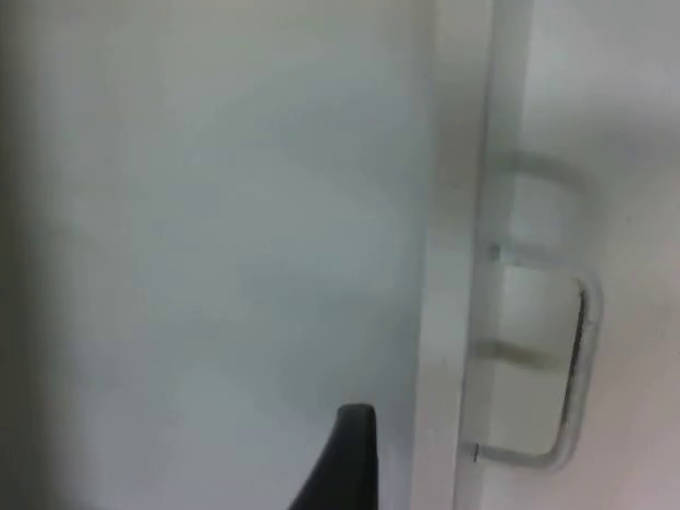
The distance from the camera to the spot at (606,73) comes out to 0.190 m.
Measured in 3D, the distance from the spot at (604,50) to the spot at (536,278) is 0.071 m.
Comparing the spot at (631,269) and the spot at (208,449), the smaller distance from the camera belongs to the spot at (631,269).
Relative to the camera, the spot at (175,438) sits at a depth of 0.318 m.
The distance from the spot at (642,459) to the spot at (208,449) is 0.186 m.
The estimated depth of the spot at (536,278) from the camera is 0.215 m.
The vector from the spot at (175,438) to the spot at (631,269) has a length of 0.219 m.
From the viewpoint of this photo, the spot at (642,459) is 0.213 m away.
